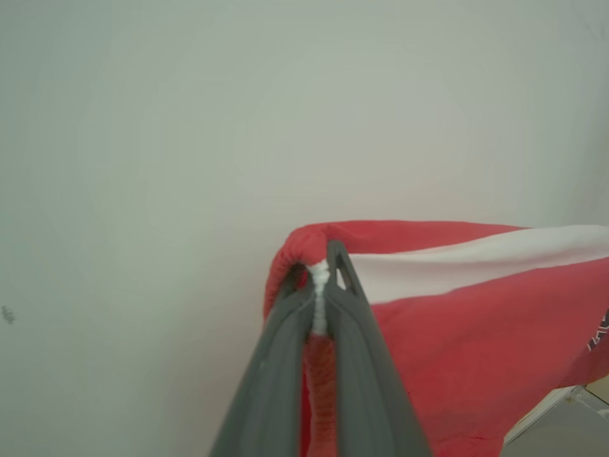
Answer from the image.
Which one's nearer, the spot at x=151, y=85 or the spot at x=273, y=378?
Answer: It looks like the spot at x=273, y=378 is nearer.
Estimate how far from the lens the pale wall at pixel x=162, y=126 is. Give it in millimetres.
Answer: 155 mm from the camera.
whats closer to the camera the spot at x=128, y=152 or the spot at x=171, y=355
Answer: The spot at x=128, y=152 is closest.
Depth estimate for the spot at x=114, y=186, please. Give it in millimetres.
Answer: 152 mm from the camera.
